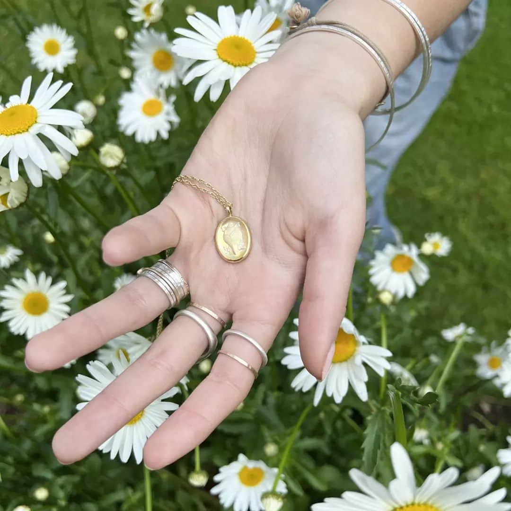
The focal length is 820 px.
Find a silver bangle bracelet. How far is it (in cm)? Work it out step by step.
Location: (365, 46)
Edges: (313, 18), (394, 109)
Apparent size = √((394 − 313)² + (109 − 18)²) = 122 px
Physical size ≈ 5.9 cm
Depth = focal length × physical size / apparent size = 820 × 5.9 / 122 = 39.7 cm
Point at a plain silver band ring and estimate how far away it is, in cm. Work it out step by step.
Location: (204, 328)
Edges: (186, 308), (214, 350)
Apparent size = √((214 − 186)² + (350 − 308)²) = 50 px
Physical size ≈ 2.1 cm
Depth = focal length × physical size / apparent size = 820 × 2.1 / 50 = 34.4 cm
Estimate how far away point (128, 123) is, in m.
0.500
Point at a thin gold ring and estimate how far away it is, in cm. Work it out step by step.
Location: (241, 362)
Edges: (221, 349), (257, 373)
Apparent size = √((257 − 221)² + (373 − 349)²) = 43 px
Physical size ≈ 1.7 cm
Depth = focal length × physical size / apparent size = 820 × 1.7 / 43 = 32.4 cm
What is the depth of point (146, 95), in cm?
50.9
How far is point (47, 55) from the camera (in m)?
0.527
